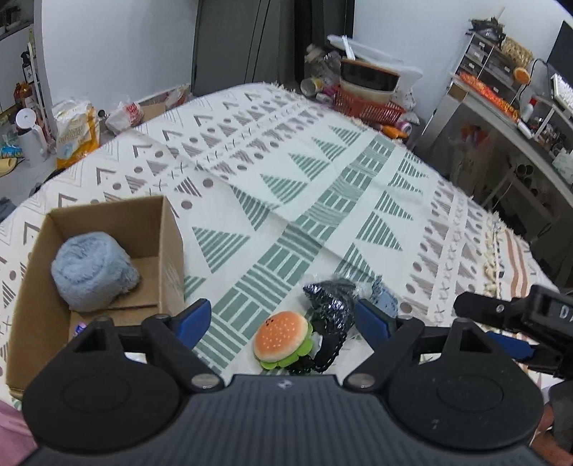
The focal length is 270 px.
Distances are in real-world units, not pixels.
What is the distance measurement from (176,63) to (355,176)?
141.9 centimetres

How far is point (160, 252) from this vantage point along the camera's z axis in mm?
197

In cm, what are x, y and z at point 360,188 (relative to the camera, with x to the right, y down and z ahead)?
(13.1, -8.7, 44.0)

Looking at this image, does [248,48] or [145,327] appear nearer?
[145,327]

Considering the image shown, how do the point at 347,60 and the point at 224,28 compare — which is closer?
the point at 347,60

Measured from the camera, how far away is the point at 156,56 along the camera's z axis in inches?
42.65

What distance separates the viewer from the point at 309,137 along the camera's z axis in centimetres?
51.3

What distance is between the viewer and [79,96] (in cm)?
80.8

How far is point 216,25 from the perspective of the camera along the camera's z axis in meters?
1.091

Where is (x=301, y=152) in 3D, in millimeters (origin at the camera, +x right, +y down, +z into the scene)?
(32, -159, 475)

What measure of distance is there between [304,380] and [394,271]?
1.029 ft

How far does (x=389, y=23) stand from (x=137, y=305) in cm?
112.9

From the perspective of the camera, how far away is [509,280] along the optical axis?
0.382 m

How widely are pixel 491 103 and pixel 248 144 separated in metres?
0.680

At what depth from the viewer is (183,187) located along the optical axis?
1.220 feet

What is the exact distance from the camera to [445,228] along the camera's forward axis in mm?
420

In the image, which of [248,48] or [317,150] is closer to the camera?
[317,150]

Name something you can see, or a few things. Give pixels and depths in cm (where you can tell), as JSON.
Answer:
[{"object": "plush burger", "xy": [282, 338], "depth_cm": 23.0}, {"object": "fluffy blue roll", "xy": [93, 271], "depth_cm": 20.1}, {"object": "patterned bedspread", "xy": [286, 186], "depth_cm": 41.6}, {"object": "white kettle", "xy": [30, 136]}, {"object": "dark sequined pouch", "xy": [331, 304], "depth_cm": 25.9}, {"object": "desk", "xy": [518, 132]}]
